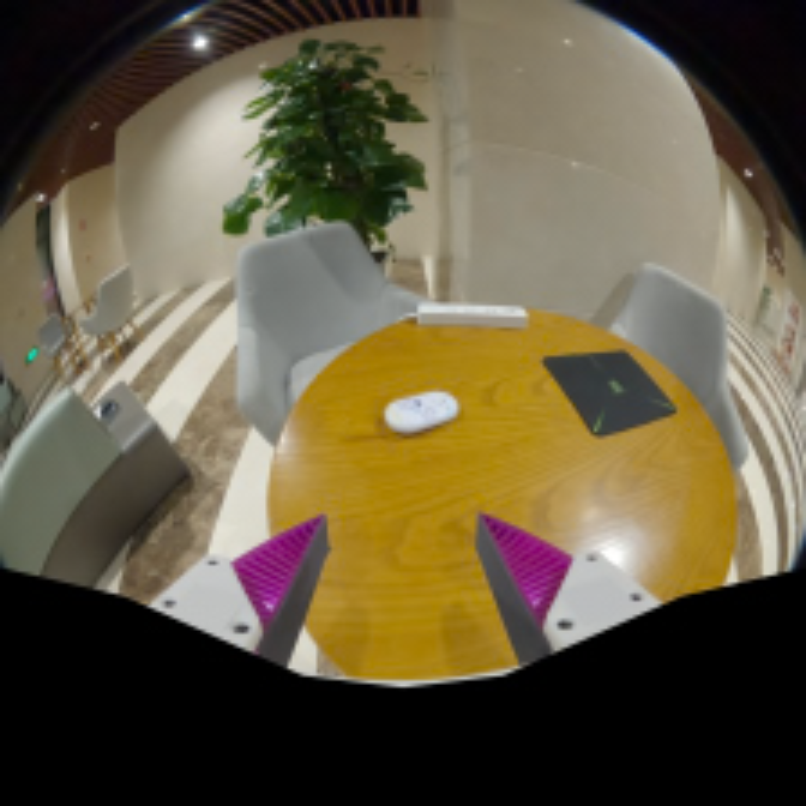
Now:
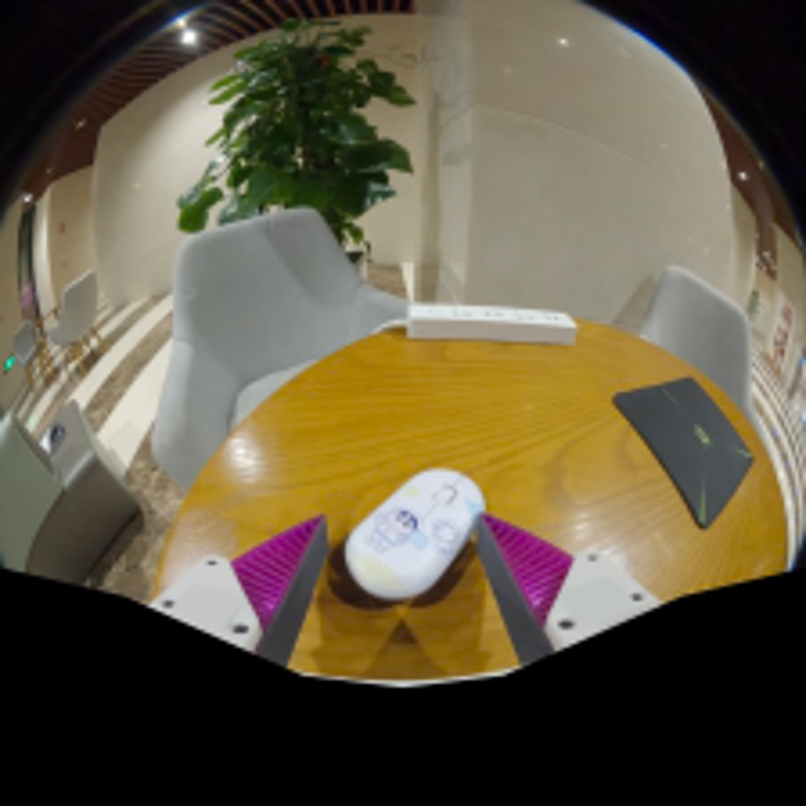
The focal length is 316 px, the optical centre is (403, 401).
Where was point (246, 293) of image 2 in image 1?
[296, 290]
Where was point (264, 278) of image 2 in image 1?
[310, 279]
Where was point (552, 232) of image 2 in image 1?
[537, 240]
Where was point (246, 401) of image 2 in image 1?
[299, 373]
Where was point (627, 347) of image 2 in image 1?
[572, 329]
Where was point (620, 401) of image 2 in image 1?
[548, 362]
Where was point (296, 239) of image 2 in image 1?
[335, 248]
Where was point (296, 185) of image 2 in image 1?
[329, 198]
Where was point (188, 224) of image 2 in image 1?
[231, 228]
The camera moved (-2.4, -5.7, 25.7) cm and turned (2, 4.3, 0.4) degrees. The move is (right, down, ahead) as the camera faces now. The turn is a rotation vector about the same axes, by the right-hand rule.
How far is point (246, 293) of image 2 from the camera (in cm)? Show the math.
Match in image 1: (296, 290)
Lens distortion: too large to triangulate
Estimated depth ≈ 76.4 cm
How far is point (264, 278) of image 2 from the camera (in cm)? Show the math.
Match in image 1: (310, 279)
Lens distortion: too large to triangulate
Estimated depth ≈ 78.6 cm
